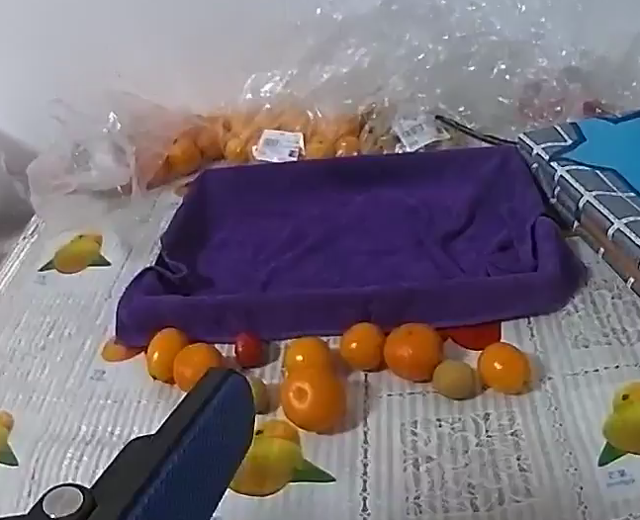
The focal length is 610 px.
From the camera's viewpoint, is the spot at (329,498) closer in than the spot at (575,38)?

yes

Is the spot at (521,479) in excess of 14 cm from the lens?

yes

How far is the spot at (271,254) away from the spot at (521,479)? Roughly is fine.

I'd say 30 cm.

Is distance camera to the spot at (361,415) smaller than 17 cm?

no

How far does the camera sit from the spot at (271,254)? Roughly is fine.

Looks like 55 cm.

Please give distance of the spot at (329,498) from the spot at (564,331). Roughly is fine.

I'd say 21 cm.

Calculate the distance from the spot at (361,415) to the spot at (575,38). Roughly is fine.

Somewhere around 53 cm.

The spot at (231,44) — depth? Roughly is fine.

73 cm from the camera.

